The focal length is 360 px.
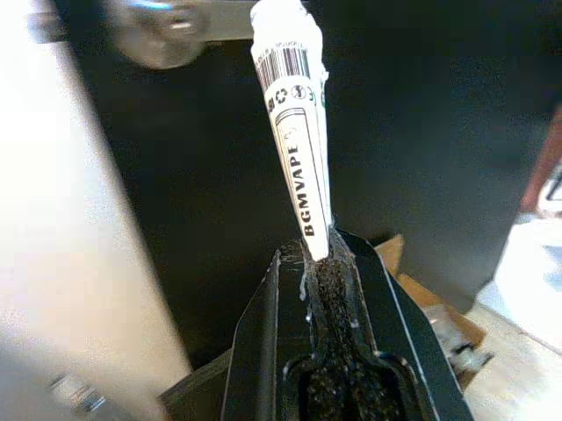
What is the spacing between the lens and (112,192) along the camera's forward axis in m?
0.327

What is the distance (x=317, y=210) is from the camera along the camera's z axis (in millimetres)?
87

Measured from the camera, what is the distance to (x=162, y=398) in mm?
466

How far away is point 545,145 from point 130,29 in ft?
3.289

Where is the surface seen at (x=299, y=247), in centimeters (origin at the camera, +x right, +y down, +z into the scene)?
(0.4, 0.9, 8.5)

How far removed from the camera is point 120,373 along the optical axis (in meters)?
0.427

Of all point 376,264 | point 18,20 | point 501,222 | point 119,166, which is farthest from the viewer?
point 501,222

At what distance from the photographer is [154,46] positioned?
10.55 inches

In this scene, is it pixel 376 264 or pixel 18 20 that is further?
pixel 18 20

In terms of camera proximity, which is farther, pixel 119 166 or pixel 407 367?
pixel 119 166

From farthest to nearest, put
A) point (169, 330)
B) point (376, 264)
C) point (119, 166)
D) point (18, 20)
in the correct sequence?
point (169, 330)
point (119, 166)
point (18, 20)
point (376, 264)

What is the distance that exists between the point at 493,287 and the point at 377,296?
4.087 ft

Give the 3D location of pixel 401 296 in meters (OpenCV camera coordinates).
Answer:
(0.024, 0.018, 0.074)

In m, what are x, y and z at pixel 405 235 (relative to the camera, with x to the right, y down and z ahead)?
(0.231, 0.049, 0.680)

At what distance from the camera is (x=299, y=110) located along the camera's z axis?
0.088 meters

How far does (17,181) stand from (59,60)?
4.08 inches

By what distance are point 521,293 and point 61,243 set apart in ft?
3.989

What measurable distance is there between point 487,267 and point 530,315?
17.9 centimetres

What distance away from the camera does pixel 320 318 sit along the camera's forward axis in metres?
0.067

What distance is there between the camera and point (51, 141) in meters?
0.283

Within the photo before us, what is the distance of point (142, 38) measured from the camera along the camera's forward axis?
10.40 inches

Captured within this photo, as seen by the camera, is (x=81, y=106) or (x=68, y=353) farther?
(x=68, y=353)
